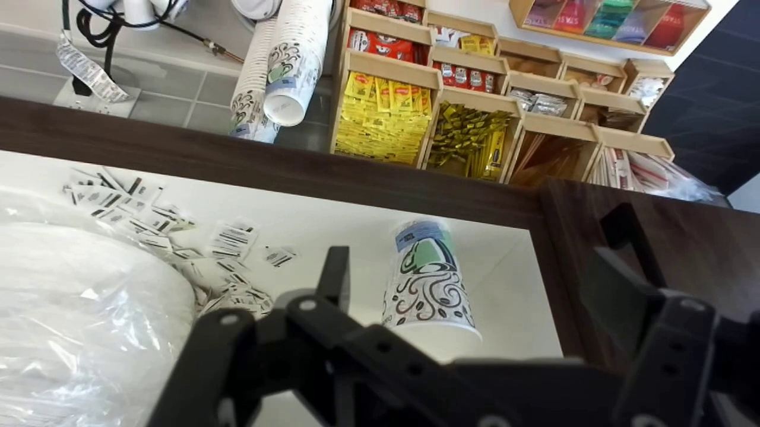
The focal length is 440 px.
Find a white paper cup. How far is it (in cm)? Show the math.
Position in the image: (294, 61)
Opposite edges: (287, 126), (297, 43)
Span in the image = √((297 - 287)² + (126 - 43)²) = 84 px
Actual span ≈ 12.9 cm
Distance from the camera = focal length × actual span / span in the image = 440 × 12.9 / 84 = 67.6 cm
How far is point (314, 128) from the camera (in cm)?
89.1
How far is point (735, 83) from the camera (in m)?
2.122
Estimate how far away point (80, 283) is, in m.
0.369
